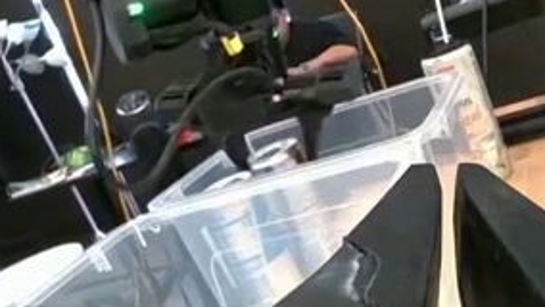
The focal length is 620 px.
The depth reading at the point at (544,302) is 59 mm.
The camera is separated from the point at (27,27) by 3743 mm.
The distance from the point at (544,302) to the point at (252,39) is 454 mm.
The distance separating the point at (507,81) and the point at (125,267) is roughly 896 mm.
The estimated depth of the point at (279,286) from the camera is 496 mm.
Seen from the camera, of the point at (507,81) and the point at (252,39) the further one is the point at (507,81).
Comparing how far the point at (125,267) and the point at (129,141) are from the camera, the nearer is the point at (125,267).
